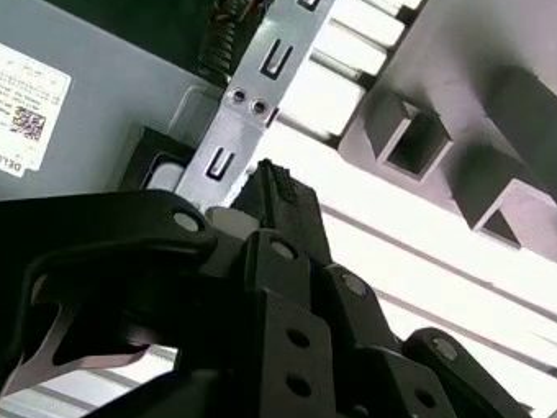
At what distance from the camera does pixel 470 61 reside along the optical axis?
14.23 inches

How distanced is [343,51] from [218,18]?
0.12 m

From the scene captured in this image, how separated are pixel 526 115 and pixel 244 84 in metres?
0.20

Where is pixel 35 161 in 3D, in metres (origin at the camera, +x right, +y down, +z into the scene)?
(-0.083, -0.016, 0.217)

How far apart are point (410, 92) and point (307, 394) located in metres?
0.31

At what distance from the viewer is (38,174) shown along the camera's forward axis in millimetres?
219

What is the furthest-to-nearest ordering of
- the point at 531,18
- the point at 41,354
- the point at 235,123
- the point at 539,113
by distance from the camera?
the point at 531,18, the point at 539,113, the point at 235,123, the point at 41,354

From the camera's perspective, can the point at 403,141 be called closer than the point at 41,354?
No

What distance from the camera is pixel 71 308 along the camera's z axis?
0.10m

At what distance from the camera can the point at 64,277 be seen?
93mm

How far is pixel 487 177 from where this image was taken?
0.38m

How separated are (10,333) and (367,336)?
0.197 ft

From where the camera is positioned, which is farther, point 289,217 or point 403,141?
point 403,141

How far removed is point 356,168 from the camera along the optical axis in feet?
1.30

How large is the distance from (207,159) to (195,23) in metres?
0.08

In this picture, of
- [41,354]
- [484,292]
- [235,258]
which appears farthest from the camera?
[484,292]

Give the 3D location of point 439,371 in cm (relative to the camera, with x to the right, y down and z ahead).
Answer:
(2.8, 2.8, 11.4)

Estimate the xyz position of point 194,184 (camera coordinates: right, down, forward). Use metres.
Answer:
(-0.027, -0.008, 0.209)

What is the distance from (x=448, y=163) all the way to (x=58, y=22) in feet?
0.84

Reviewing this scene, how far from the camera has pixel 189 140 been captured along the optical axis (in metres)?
0.21

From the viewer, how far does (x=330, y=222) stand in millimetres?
415

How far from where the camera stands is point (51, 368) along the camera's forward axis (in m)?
0.10

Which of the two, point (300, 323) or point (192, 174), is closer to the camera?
point (300, 323)
